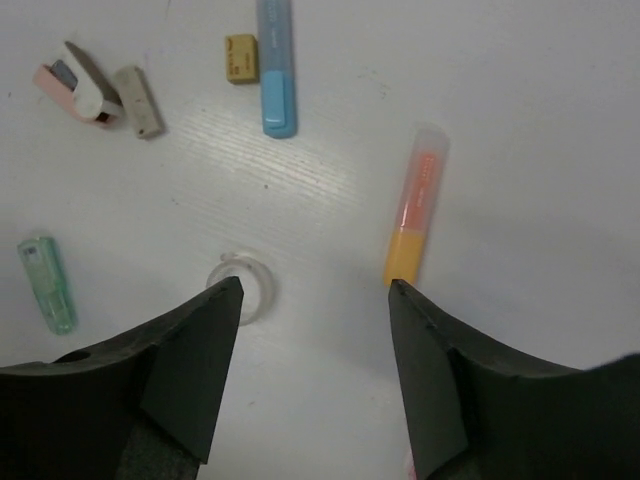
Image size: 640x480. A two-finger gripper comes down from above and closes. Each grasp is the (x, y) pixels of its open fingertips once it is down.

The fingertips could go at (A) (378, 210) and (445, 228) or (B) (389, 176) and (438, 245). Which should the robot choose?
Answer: A

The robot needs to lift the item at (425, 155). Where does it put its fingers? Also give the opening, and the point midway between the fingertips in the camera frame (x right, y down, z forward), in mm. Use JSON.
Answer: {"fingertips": [[384, 201], [445, 215]], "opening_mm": 46, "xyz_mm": [64, -21, 292]}

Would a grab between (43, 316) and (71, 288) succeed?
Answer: No

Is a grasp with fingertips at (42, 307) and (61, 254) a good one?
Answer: No

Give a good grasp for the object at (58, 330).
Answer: [[30, 292], [75, 279]]

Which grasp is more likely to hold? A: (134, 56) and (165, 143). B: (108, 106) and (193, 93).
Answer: A

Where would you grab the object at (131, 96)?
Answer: [[128, 61], [154, 146]]

